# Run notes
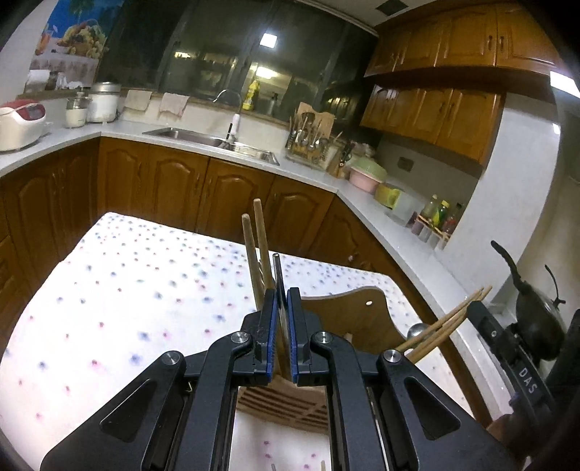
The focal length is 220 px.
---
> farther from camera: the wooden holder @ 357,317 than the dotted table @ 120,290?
no
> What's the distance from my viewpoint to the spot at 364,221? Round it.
89 centimetres
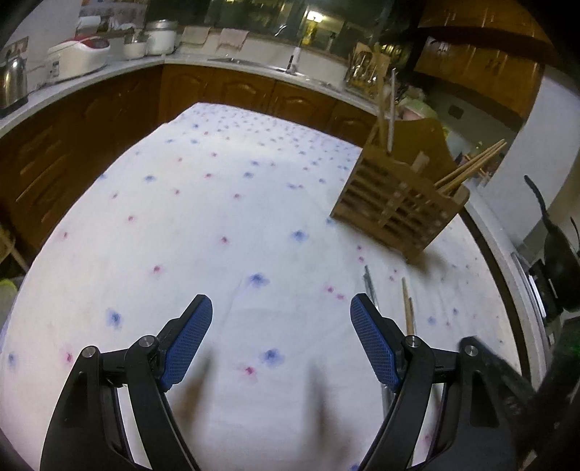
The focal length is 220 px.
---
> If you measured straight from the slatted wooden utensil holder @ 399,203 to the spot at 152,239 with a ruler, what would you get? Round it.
28 centimetres
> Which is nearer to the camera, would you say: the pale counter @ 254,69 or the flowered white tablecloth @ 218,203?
the flowered white tablecloth
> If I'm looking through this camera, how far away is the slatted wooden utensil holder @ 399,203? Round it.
24 centimetres
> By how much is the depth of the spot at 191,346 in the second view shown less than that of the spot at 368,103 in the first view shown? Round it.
139 centimetres
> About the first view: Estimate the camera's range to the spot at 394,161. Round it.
152 centimetres
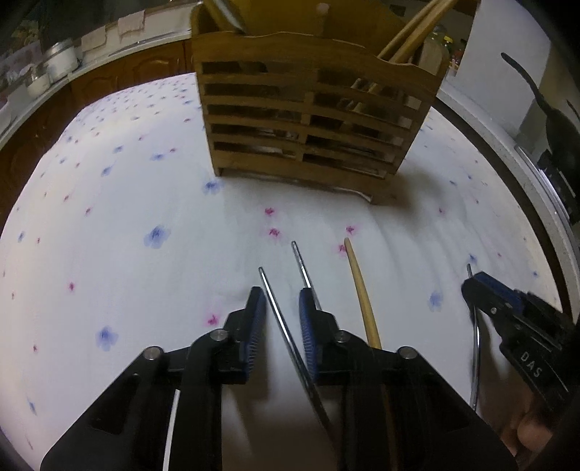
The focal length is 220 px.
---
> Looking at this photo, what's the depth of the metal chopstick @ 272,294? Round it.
13 centimetres
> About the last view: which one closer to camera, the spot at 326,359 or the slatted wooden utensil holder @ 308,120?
the spot at 326,359
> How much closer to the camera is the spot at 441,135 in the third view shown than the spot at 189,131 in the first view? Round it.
110 centimetres
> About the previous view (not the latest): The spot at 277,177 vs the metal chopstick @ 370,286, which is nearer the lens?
the metal chopstick @ 370,286
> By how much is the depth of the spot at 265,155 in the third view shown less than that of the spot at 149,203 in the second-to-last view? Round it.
6 centimetres
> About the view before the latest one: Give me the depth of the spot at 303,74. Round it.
132 centimetres
